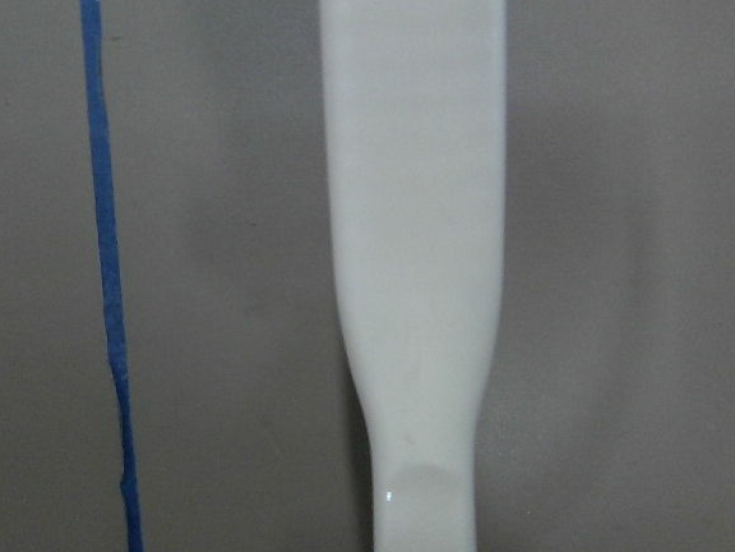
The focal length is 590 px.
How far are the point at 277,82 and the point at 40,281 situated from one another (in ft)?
0.511

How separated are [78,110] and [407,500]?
0.251 meters

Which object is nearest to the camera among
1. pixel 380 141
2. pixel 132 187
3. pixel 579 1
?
pixel 380 141

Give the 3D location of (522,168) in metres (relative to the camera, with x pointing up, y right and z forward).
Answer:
(0.051, 0.073, 0.278)

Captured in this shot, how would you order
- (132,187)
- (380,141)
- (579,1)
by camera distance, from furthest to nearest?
(132,187) → (579,1) → (380,141)

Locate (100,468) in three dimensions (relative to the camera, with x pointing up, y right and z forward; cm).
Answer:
(-9.9, -13.8, 30.4)

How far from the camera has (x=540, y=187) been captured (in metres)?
0.279

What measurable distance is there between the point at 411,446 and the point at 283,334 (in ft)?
0.539

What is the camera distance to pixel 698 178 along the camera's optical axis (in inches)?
10.80

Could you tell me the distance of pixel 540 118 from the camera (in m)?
0.276

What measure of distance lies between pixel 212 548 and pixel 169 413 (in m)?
0.074

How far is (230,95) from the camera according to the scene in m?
0.283

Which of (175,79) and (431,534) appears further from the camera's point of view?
(175,79)

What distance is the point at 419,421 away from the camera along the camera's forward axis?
0.136m

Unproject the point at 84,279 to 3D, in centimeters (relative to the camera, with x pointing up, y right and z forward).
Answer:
(-0.2, -14.2, 29.6)

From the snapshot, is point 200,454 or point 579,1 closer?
point 579,1

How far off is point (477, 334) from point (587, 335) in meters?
0.169

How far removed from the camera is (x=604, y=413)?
0.287 m

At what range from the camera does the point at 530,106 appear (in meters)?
0.276

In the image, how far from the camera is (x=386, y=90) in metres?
0.130

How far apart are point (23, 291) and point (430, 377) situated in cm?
25.0

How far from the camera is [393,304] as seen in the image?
134 mm

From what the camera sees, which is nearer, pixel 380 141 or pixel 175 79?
pixel 380 141
